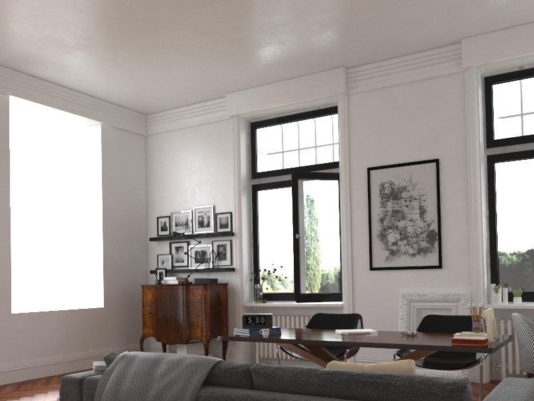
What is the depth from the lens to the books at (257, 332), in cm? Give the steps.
Edge pixels: (233, 333), (280, 331)
True size across the view ≈ 43.1 cm
Size in pixels = √((280 - 233)² + (333 - 331)²) = 47 px
Focal length ≈ 590 px
Depth = focal length × true size / size in pixels = 590 × 43.1 / 47 = 541.0 cm
